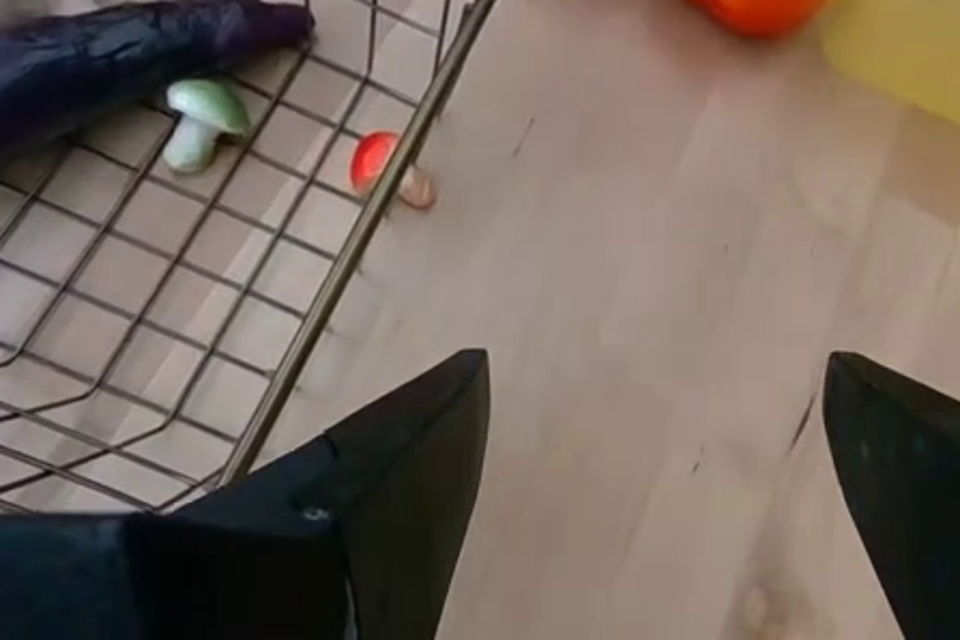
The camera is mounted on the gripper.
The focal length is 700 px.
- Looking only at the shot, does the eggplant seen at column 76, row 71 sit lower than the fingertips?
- No.
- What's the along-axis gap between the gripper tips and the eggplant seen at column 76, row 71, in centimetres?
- About 15.0 centimetres along the axis.
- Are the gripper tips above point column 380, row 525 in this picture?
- Yes.
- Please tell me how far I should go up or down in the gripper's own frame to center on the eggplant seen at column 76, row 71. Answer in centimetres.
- Move the gripper 3.5 centimetres up.
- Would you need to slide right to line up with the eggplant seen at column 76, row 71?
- No.
